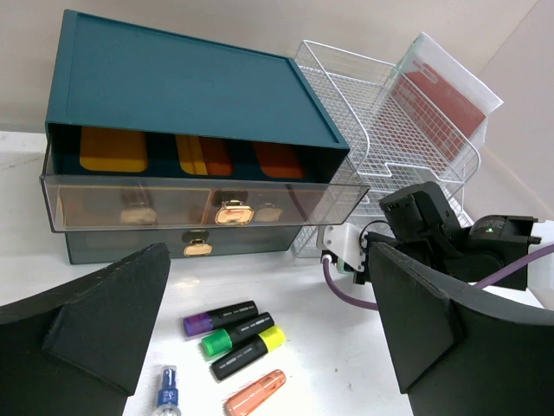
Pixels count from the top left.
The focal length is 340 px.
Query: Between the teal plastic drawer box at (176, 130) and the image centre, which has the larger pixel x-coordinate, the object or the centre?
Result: The centre.
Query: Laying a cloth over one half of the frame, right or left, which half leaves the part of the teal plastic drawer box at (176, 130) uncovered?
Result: Right.
